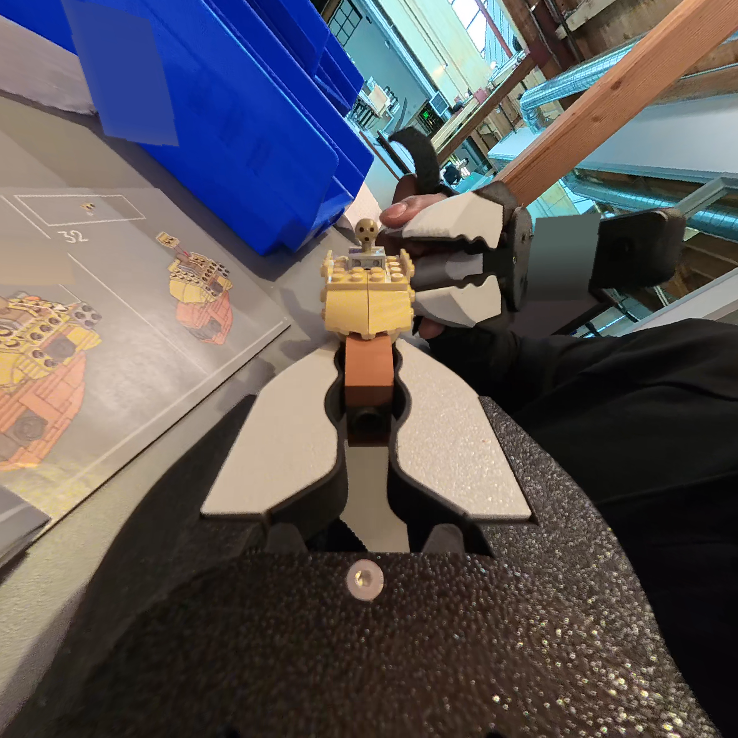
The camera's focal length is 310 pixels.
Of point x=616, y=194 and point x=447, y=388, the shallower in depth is point x=447, y=388.
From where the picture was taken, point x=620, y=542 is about 0.22 meters away.
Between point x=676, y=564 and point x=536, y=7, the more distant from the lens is point x=536, y=7.
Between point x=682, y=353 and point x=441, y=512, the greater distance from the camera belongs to point x=682, y=353.
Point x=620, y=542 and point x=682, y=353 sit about 0.16 meters from each other.
